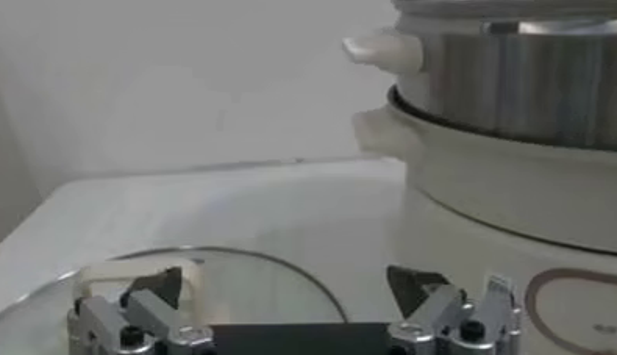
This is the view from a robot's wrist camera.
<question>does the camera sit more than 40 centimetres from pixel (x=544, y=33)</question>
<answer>No.</answer>
